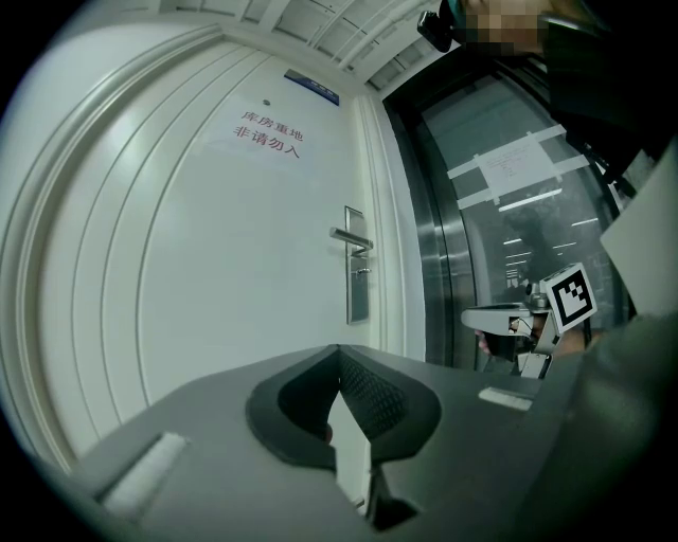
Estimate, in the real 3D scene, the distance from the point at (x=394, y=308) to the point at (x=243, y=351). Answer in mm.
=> 394 mm
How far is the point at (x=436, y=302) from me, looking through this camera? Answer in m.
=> 0.56 m
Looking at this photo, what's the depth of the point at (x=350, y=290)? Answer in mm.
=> 407 mm
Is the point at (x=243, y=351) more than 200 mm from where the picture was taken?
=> yes
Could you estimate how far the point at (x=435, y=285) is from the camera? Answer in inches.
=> 23 in
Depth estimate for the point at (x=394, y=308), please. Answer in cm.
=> 45 cm
